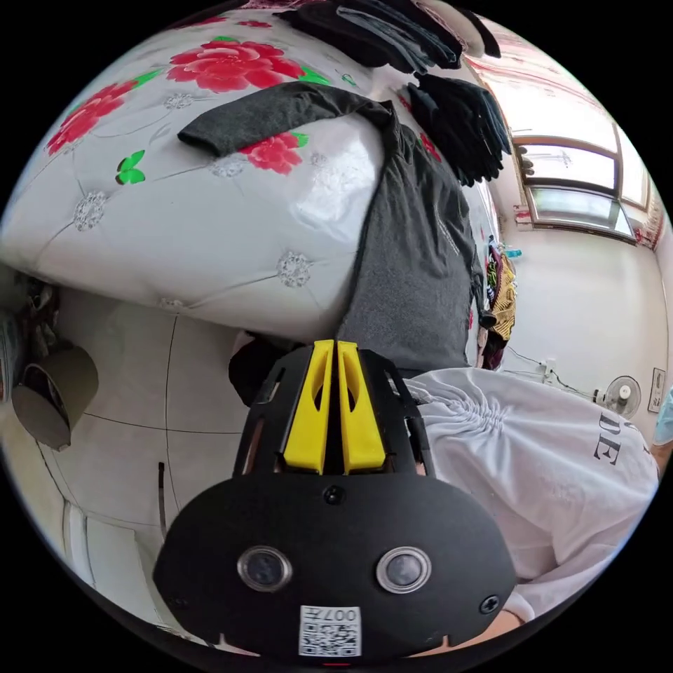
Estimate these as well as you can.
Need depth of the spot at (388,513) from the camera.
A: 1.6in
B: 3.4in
A
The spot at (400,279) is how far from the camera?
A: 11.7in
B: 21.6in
A
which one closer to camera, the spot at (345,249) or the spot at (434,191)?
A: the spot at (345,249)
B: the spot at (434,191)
A
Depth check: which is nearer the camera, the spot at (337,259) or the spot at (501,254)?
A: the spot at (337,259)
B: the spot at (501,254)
A
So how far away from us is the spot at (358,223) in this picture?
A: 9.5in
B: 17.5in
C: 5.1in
A
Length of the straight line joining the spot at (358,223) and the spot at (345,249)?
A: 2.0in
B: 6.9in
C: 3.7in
A
